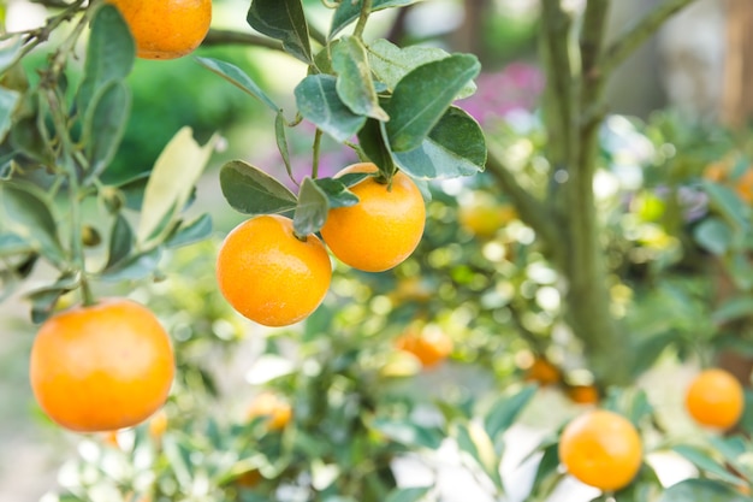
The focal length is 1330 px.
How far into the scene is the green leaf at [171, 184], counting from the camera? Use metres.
0.494 metres
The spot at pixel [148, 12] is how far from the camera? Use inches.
18.7 inches
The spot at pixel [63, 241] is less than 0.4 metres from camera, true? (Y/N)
N
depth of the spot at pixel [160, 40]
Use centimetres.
48.0 centimetres
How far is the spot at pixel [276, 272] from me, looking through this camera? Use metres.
0.470 metres
